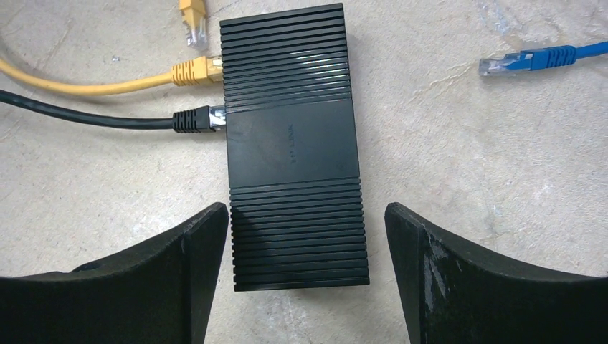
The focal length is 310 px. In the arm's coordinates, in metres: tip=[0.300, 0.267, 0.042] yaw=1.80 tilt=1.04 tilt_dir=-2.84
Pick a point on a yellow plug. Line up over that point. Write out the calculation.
Yellow plug: pixel (197, 31)
Spot straight below the gripper: (306, 231)
Error right in the picture ≈ -0.068 m
Error up in the picture ≈ 0.121 m
Picture right, in the arm's axes = (cos(yaw), sin(yaw)) = (cos(1.80), sin(1.80)) = (-0.227, 0.974)
Picture up, in the arm's axes = (-sin(yaw), cos(yaw)) = (-0.974, -0.227)
Move = error right * picture right + error up * picture up = -0.068 * (-0.227, 0.974) + 0.121 * (-0.974, -0.227) = (-0.102, -0.094) m
Goal = tip + move = (0.300, 0.267) + (-0.102, -0.094) = (0.198, 0.173) m
Distance to move = sqrt((-0.102)^2 + (-0.094)^2) = 0.139 m
Lined up before the move (within 0.02 m)? 0.139 >= 0.02, so no
